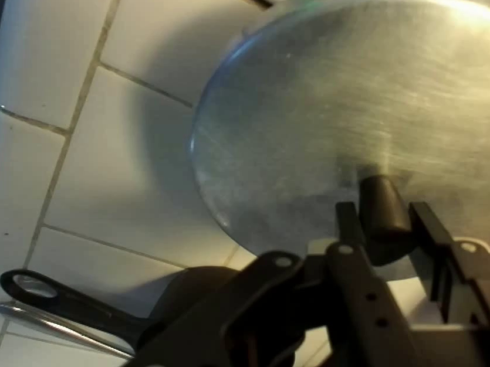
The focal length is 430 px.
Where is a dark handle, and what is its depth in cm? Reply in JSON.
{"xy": [58, 299], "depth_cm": 23.5}
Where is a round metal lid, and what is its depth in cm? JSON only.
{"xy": [391, 78], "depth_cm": 14.6}
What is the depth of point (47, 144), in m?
0.225
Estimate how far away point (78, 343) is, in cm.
30.9
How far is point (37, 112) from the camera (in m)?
0.214
